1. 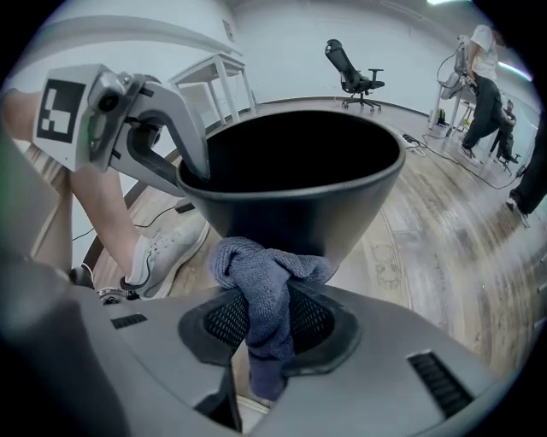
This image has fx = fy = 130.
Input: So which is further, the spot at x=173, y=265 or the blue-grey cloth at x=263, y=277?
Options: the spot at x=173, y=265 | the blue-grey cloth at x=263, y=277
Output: the spot at x=173, y=265
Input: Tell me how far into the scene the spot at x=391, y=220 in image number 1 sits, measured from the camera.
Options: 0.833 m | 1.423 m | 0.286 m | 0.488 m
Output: 0.286 m
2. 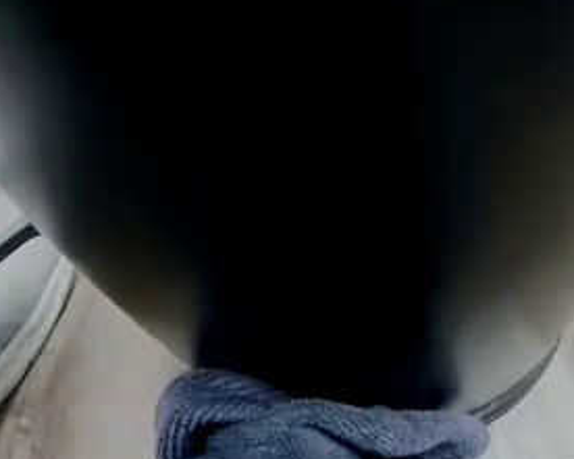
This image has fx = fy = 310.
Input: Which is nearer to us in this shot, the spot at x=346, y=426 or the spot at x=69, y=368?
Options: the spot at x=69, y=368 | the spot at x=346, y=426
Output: the spot at x=346, y=426
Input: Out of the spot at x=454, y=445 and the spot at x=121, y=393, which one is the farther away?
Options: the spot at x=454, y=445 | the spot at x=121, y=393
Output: the spot at x=121, y=393
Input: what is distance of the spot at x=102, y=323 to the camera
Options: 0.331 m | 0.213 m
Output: 0.213 m
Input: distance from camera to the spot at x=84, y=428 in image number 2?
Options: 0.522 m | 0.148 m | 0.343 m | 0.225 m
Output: 0.148 m
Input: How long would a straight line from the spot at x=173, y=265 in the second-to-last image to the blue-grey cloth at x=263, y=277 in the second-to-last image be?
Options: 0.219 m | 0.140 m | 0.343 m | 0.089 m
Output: 0.343 m
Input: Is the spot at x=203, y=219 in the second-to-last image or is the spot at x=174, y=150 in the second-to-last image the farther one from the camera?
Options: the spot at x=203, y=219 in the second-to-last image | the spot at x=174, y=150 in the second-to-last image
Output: the spot at x=174, y=150 in the second-to-last image
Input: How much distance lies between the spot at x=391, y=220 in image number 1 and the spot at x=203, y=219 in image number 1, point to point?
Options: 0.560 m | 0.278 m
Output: 0.560 m
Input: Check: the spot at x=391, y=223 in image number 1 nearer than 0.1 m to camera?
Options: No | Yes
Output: No
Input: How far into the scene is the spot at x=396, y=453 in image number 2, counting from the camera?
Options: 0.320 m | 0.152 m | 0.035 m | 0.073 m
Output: 0.073 m
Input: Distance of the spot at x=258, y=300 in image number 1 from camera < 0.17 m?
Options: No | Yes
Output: Yes
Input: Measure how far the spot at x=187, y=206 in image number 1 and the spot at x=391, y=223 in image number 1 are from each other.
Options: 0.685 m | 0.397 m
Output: 0.685 m
